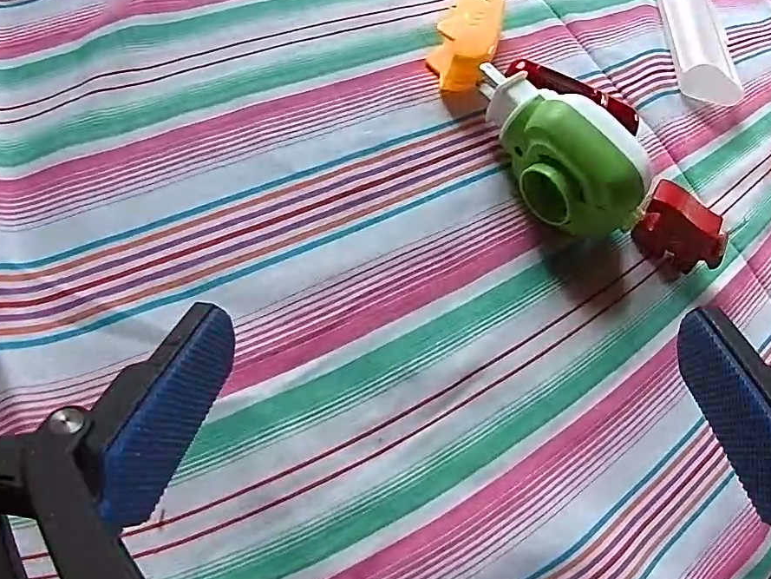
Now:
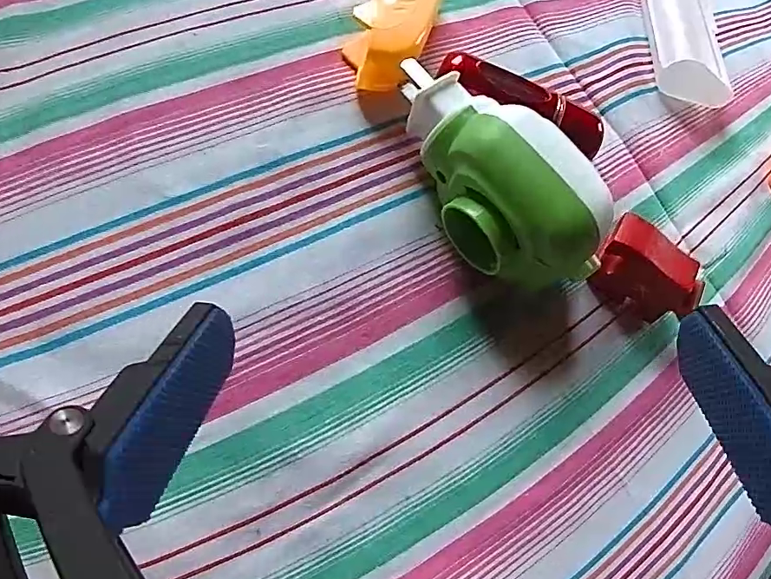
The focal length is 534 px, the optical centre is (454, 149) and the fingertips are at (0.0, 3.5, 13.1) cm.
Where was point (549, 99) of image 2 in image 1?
[595, 94]
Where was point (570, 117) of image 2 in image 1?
[613, 107]
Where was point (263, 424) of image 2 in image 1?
[385, 347]
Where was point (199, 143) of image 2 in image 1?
[316, 130]
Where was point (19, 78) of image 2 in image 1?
[148, 77]
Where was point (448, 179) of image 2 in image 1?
[525, 151]
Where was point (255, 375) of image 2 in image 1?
[375, 308]
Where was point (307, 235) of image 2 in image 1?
[413, 200]
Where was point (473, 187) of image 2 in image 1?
[547, 153]
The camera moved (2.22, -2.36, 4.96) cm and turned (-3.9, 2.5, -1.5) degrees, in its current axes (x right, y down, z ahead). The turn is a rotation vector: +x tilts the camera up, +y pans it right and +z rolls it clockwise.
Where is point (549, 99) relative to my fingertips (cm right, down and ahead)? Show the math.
In image 1: (595, 94)
Lens distortion: small
Without the rotation = (595, 94) rotated by (3.9, -2.5, 1.5) degrees = (573, 61)
Disparity in y = 61 - 99 = -38 px
Pixels from centre = 61 - 149 = -88 px
Depth = (focal length * move down - pixels from centre * move ahead) / disparity = (534 * (-2.36) - (-88) * 4.96) / (-38) = (-1260.24 - (-436.48)) / (-38) = -823.76 / (-38) = 21.7 cm
Right of the camera = (x - centre x) * depth / focal length = (549 - 454) * 21.7 / 534 = 3.9 cm
Down from the camera = (y - centre y) * depth / focal length = (99 - 149) * 21.7 / 534 = -2.0 cm
From the fingertips = (right, down, depth) - fingertips = (3.9, -2.0, 21.7) - (0.0, 3.5, 13.1) = (3.9, -5.5, 8.6) cm
If I closed now, would that point be between the fingertips? no
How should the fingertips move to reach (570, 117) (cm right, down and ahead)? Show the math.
In image 1: (613, 107)
Lens distortion: small
Without the rotation = (613, 107) rotated by (3.9, -2.5, 1.5) degrees = (591, 75)
Disparity in y = 75 - 117 = -42 px
Pixels from centre = 75 - 149 = -74 px
Depth = (focal length * move down - pixels from centre * move ahead) / disparity = (534 * (-2.36) - (-74) * 4.96) / (-42) = (-1260.24 - (-367.04)) / (-42) = -893.2 / (-42) = 21.3 cm
Right of the camera = (x - centre x) * depth / focal length = (570 - 454) * 21.3 / 534 = 4.6 cm
Down from the camera = (y - centre y) * depth / focal length = (117 - 149) * 21.3 / 534 = -1.3 cm
From the fingertips = (right, down, depth) - fingertips = (4.6, -1.3, 21.3) - (0.0, 3.5, 13.1) = (4.6, -4.8, 8.2) cm
If I closed now, would that point be between the fingertips? no
